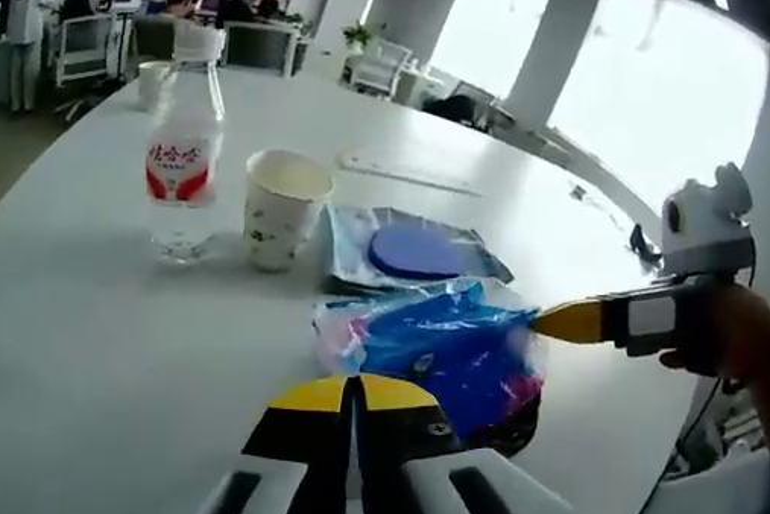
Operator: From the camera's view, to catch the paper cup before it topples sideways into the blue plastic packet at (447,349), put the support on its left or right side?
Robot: right
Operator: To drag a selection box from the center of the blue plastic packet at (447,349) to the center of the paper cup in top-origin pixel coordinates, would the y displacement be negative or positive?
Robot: negative
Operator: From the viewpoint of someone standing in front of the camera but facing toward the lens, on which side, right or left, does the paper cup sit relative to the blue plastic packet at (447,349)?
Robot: right
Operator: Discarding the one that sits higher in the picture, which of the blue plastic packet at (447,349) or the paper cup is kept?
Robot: the blue plastic packet
